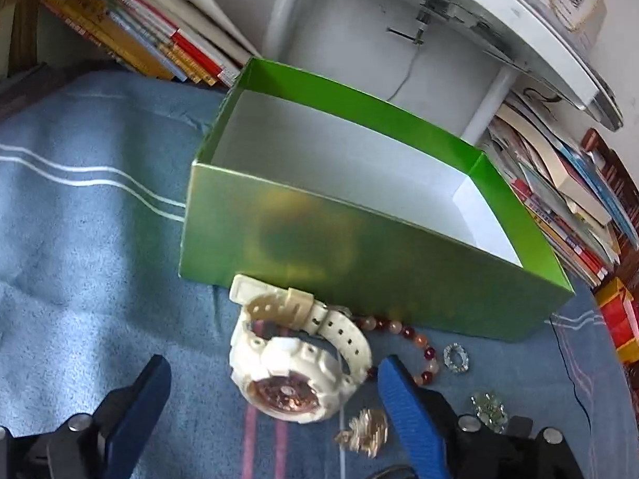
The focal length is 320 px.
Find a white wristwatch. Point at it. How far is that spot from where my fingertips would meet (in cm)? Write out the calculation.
Where the fingertips would meet: at (272, 357), depth ≈ 13.1 cm
White wristwatch: at (294, 381), depth ≈ 11.3 cm
Forward = object depth − fingertip depth = 11.3 − 13.1 = -1.8 cm
Right of the fingertips ≈ 0.8 cm
Down from the fingertips ≈ 0.4 cm
Distance = √(forward² + right² + down²) = √((-1.8)² + 0.8² + 0.4²) = 2.0 cm
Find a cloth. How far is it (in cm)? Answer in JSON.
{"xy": [19, 287], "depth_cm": 13.0}
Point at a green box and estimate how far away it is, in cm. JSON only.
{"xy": [294, 145], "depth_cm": 28.4}
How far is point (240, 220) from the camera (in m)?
0.132
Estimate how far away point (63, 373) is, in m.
0.115
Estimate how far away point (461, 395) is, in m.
0.169
